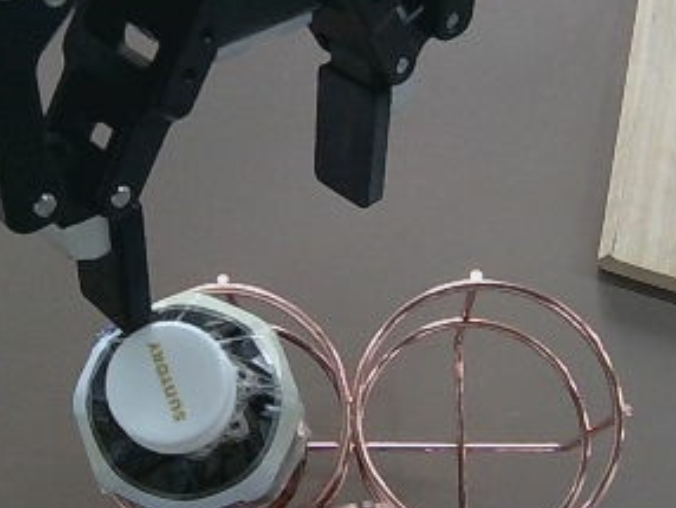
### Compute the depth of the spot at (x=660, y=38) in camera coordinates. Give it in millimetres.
592

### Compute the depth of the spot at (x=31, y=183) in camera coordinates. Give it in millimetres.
235

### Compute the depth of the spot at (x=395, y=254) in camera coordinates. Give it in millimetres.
531

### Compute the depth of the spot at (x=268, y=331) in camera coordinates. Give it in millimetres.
368

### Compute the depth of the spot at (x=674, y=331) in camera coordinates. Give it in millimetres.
547

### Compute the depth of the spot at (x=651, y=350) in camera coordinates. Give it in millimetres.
541

